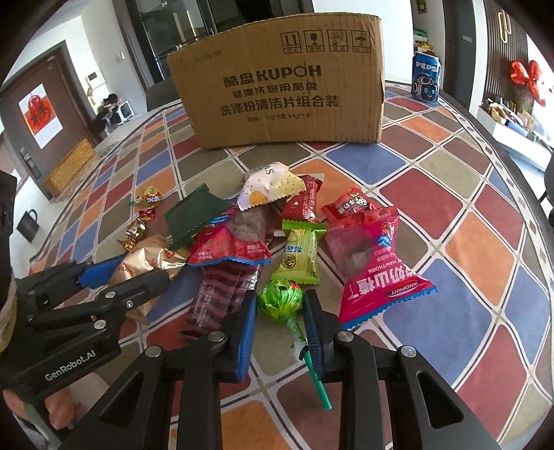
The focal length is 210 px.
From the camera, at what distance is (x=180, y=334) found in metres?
0.126

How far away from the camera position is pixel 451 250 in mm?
125

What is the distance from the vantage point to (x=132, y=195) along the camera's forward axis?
255mm

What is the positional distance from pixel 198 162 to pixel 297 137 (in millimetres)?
134

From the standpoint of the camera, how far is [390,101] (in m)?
0.298

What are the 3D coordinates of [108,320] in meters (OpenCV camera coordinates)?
(-0.086, 0.041, 0.076)

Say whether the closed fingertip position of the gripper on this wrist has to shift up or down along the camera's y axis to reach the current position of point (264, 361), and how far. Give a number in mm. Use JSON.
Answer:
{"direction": "down", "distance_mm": 35}

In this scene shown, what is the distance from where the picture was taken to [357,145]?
0.717ft

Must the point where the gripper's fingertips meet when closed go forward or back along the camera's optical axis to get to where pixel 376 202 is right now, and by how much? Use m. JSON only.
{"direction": "forward", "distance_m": 0.035}

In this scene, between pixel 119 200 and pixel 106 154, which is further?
pixel 106 154

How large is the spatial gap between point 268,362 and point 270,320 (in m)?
0.026

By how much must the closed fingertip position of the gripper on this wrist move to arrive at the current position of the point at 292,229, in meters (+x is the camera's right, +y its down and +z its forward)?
(0.007, -0.043, 0.014)

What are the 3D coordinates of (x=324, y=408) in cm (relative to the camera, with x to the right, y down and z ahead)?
(2.3, 8.9, 8.4)

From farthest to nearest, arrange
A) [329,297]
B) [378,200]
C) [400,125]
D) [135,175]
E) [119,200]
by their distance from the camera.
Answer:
[135,175] → [119,200] → [400,125] → [378,200] → [329,297]

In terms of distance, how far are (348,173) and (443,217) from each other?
0.098 m

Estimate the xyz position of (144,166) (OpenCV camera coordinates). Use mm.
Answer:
(-238, -127, 305)

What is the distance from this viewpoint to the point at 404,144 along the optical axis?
21.0 centimetres

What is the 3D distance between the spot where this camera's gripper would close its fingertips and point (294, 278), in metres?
0.014

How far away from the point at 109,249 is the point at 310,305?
9.54 inches

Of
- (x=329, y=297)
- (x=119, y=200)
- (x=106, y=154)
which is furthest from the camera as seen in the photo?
(x=106, y=154)

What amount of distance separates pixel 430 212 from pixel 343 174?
0.089m

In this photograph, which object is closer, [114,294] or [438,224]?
[114,294]

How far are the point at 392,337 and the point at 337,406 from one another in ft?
0.166

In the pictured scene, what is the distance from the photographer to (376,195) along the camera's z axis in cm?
16.9

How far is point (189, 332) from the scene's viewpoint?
4.76 inches

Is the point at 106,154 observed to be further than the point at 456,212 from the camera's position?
Yes

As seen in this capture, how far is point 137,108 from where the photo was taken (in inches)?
57.88
